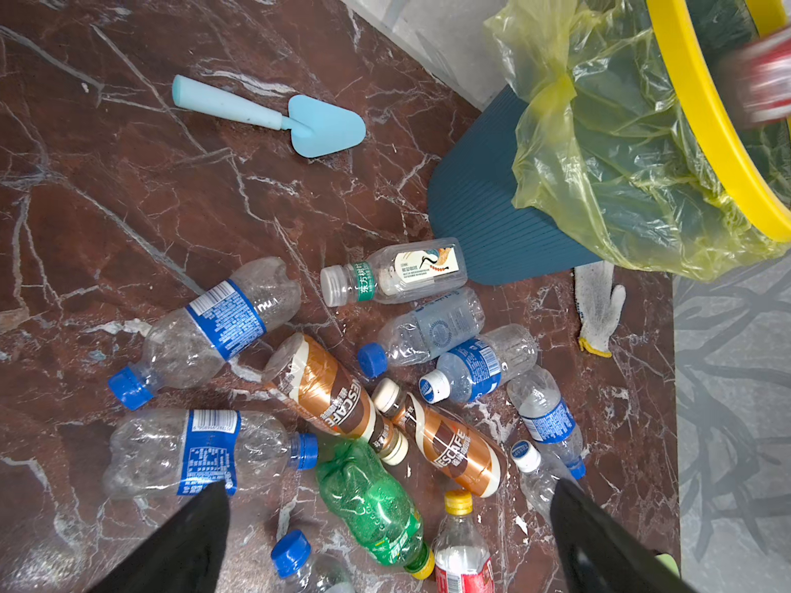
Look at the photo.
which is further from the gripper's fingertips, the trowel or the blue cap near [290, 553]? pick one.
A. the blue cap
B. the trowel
B.
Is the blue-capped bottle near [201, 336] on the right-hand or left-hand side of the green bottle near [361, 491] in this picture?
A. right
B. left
B.
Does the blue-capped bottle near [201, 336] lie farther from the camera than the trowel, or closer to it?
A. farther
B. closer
B.
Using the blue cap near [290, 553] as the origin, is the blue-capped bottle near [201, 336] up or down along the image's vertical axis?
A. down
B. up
B.
